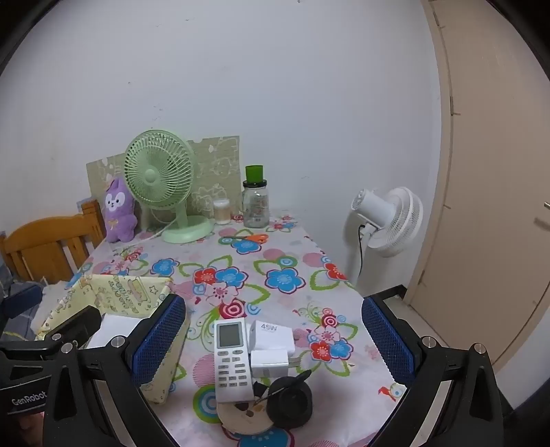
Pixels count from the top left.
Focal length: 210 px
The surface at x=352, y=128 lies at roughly 721 mm from the camera.
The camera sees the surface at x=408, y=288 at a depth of 1201 mm.
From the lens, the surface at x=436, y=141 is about 818 mm away.
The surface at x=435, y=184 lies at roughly 905 mm from the camera.
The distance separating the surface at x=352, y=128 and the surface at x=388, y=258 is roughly 768 mm.
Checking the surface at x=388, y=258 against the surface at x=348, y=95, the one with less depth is the surface at x=348, y=95.
